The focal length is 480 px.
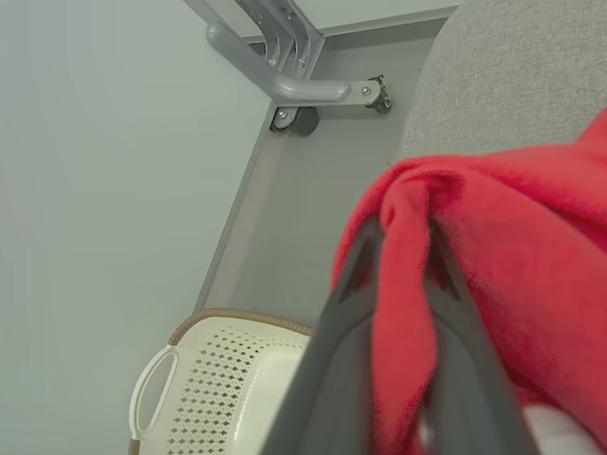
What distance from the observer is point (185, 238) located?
0.722 meters

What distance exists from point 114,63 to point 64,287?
0.900 feet

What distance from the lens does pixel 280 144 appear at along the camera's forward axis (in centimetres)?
89.6

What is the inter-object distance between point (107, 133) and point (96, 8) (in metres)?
0.146

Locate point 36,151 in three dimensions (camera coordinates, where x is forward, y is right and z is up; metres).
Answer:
(0.566, -0.288, 0.085)

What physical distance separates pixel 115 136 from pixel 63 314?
0.724 ft

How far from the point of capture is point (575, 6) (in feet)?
0.919

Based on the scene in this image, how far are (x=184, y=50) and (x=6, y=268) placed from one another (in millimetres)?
347

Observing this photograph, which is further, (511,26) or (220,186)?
(220,186)

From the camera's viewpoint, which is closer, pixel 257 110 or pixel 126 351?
pixel 126 351

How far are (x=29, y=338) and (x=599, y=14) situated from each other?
637 mm

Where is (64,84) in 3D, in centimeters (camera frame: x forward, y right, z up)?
(57.5, -26.7, 16.2)

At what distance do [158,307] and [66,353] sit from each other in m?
0.122

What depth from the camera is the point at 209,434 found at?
2.359 feet

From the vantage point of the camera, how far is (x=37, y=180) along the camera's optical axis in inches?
22.50

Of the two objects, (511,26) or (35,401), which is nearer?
(511,26)

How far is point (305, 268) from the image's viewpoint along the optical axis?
2.511 ft

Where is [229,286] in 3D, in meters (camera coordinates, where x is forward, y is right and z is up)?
(0.808, -0.116, -0.094)

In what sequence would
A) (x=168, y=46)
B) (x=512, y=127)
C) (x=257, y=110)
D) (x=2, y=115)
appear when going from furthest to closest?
(x=257, y=110), (x=168, y=46), (x=2, y=115), (x=512, y=127)

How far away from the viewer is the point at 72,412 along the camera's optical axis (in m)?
0.636

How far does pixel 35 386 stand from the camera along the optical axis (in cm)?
60.1

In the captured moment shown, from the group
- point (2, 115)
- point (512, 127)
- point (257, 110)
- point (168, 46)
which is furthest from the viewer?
point (257, 110)

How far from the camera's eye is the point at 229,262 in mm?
806
